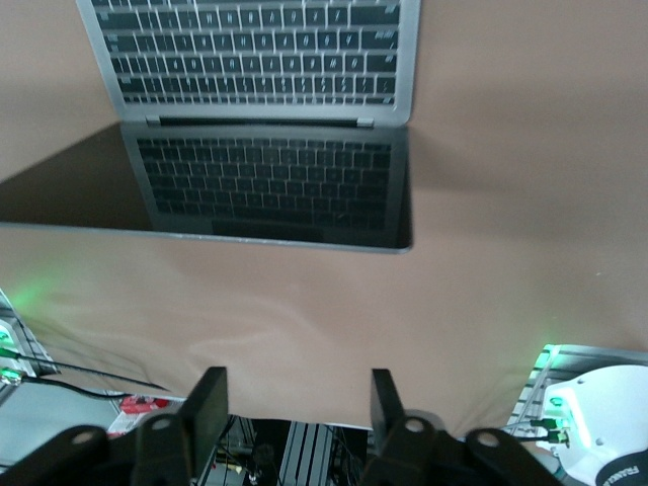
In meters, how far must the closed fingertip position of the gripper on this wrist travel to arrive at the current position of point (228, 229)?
0.109

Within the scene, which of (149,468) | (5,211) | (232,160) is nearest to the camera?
(149,468)

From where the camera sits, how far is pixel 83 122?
427 mm

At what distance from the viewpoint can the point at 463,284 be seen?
0.480 m

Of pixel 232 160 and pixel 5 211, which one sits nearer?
pixel 5 211

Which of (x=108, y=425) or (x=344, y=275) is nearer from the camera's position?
(x=344, y=275)

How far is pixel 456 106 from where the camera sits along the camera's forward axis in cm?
36.2

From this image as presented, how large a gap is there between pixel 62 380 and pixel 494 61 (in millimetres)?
904

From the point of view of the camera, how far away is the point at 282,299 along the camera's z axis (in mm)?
542

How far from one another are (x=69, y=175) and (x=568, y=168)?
0.445 meters

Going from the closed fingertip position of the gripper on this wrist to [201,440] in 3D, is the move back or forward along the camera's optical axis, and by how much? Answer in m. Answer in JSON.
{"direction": "back", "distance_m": 0.038}

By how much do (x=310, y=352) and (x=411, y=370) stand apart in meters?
0.155

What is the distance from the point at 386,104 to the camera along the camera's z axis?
0.364 m

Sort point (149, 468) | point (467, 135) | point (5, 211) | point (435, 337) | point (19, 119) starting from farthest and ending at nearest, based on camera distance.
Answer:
point (435, 337) → point (19, 119) → point (467, 135) → point (5, 211) → point (149, 468)

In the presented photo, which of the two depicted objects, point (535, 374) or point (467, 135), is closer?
point (467, 135)

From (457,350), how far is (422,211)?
0.235m

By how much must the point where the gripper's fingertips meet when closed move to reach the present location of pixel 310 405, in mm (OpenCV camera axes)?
(-18, 223, 523)

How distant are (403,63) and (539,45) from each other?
11.2 centimetres

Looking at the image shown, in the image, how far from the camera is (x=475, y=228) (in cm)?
43.3

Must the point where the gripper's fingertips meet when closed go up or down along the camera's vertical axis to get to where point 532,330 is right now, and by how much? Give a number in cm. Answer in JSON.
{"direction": "down", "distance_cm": 5.3}

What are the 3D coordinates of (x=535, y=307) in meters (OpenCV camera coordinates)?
(0.260, 0.078, 0.485)

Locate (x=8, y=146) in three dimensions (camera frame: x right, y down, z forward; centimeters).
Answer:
(-37.8, -11.7, 46.2)

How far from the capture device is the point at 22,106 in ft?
1.405

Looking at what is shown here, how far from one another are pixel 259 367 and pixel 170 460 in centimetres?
57.6

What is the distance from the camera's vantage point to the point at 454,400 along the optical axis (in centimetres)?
61.8

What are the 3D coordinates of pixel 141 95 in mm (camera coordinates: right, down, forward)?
(-188, -151, 395)

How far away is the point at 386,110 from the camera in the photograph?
0.368m
